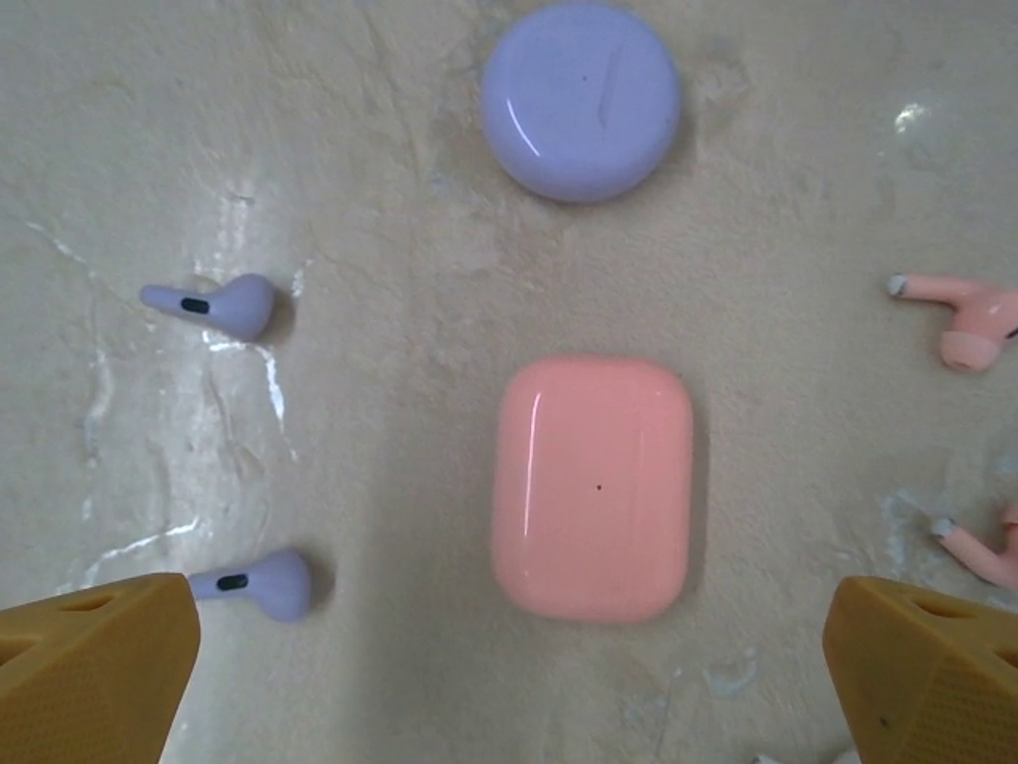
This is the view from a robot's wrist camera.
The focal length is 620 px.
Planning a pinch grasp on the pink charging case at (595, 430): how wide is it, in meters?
About 0.044 m across.
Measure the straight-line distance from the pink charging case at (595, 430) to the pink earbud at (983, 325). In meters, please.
They're about 0.104 m apart.
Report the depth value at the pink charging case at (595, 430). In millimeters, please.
Looks like 137 mm.
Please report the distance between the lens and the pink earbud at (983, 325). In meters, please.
Approximately 0.154 m.
